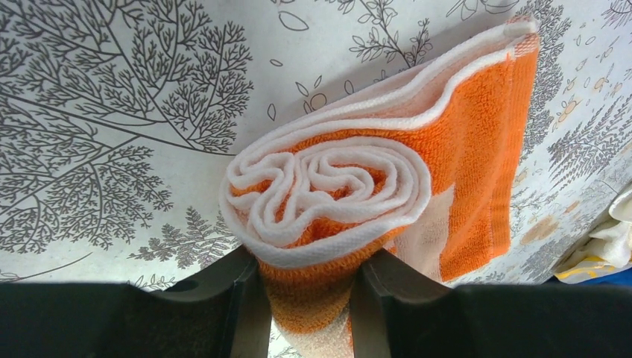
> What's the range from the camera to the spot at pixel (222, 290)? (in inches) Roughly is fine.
It's about 3 in away.
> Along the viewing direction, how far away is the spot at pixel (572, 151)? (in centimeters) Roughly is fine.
Maybe 27 cm.
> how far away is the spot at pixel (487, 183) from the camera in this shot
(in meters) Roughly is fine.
Estimated at 0.18 m.
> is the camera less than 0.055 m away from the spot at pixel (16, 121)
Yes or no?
No.
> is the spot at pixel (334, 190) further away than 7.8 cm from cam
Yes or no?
Yes.
